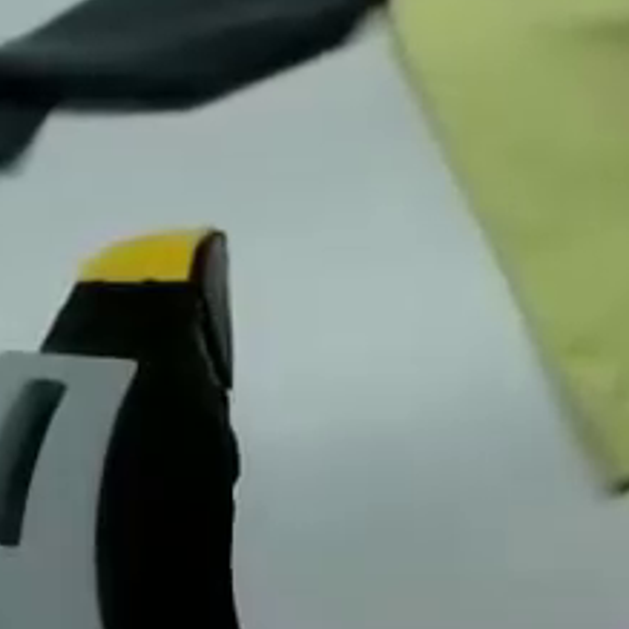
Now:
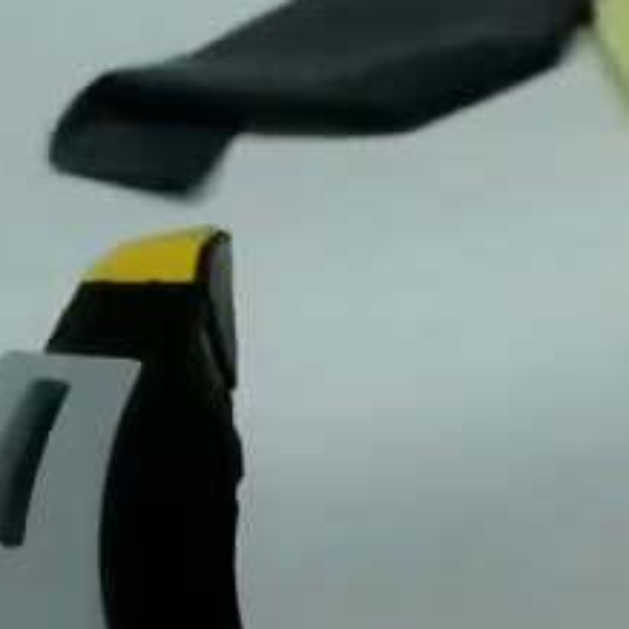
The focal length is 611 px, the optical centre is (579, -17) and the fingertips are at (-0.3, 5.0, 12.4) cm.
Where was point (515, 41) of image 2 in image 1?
[304, 18]
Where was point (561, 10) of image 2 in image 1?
out of view
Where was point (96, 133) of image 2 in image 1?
out of view
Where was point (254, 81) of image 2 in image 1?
[73, 60]
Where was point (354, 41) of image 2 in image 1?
[164, 20]
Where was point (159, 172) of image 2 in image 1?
out of view
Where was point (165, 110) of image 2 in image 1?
out of view
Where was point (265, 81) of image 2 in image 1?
[83, 60]
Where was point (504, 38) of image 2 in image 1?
[295, 16]
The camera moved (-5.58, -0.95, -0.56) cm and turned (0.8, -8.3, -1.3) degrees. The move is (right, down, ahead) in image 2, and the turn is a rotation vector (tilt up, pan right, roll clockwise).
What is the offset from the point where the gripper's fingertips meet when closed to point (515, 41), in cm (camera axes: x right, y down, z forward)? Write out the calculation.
In image 1: (304, 18)
Lens distortion: too large to triangulate
Depth by eye ≈ 28.1 cm
Right of the camera = (x − centre x) × depth ÷ focal length = (515 − 579) × 28.1 ÷ 611 = -2.9 cm
Down from the camera = (y − centre y) × depth ÷ focal length = (41 − (-17)) × 28.1 ÷ 611 = 2.7 cm
Offset = (right, down, depth) − fingertips = (-2.9, 2.7, 28.1) − (-0.3, 5.0, 12.4) = (-2.6, -2.3, 15.7) cm
If I closed now, would that point be between the fingertips? no
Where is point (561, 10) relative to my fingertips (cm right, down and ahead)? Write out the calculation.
In image 1: out of view, so can't triangulate
Depth by eye ≈ 30.0 cm
Right of the camera = (x − centre x) × depth ÷ focal length = (561 − 579) × 30.0 ÷ 611 = -0.9 cm
Down from the camera = (y − centre y) × depth ÷ focal length = (10 − (-17)) × 30.0 ÷ 611 = 1.3 cm
Offset = (right, down, depth) − fingertips = (-0.9, 1.3, 30.0) − (-0.3, 5.0, 12.4) = (-0.6, -3.7, 17.6) cm
If I closed now, would that point be between the fingertips? no
